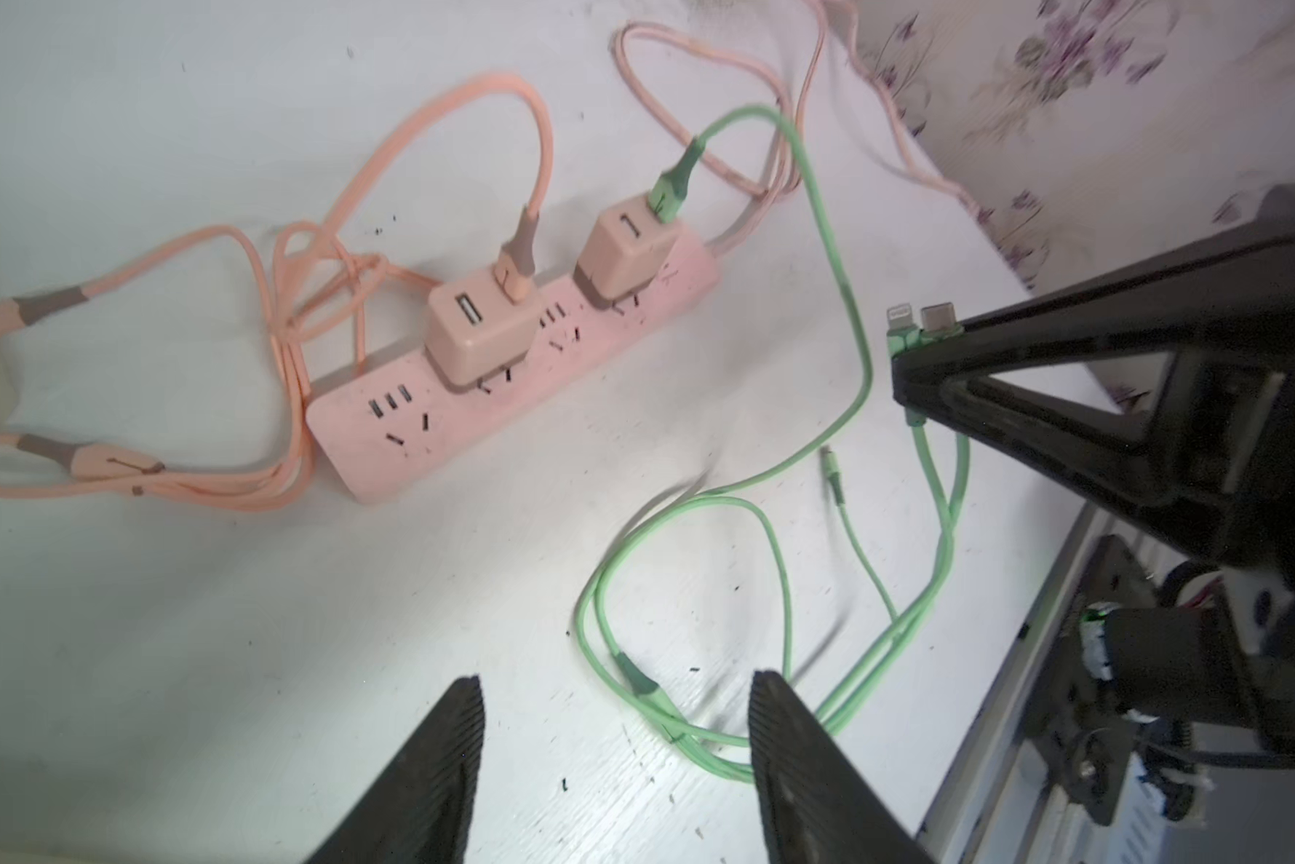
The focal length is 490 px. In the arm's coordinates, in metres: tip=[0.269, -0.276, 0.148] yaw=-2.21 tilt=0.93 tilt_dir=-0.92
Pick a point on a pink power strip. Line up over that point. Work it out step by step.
Pink power strip: pixel (399, 458)
Where the gripper would land: (513, 673)
Offset right in the picture ≈ -0.057 m
Offset up in the picture ≈ 0.076 m
Picture right, in the arm's axes = (cos(yaw), sin(yaw)) = (cos(-2.21), sin(-2.21)) = (-0.597, -0.803)
Picture up, in the arm's axes = (-sin(yaw), cos(yaw)) = (0.803, -0.597)
Move = offset right · picture right + offset up · picture up = -0.057 · (-0.597, -0.803) + 0.076 · (0.803, -0.597) = (0.095, 0.000) m
Goal = tip + move = (0.269, -0.276) + (0.095, 0.000) = (0.364, -0.276) m
Distance to move = √(0.095² + 0.000²) = 0.095 m
Already lined up (within 0.02 m)? 0.095 ≥ 0.02, so no
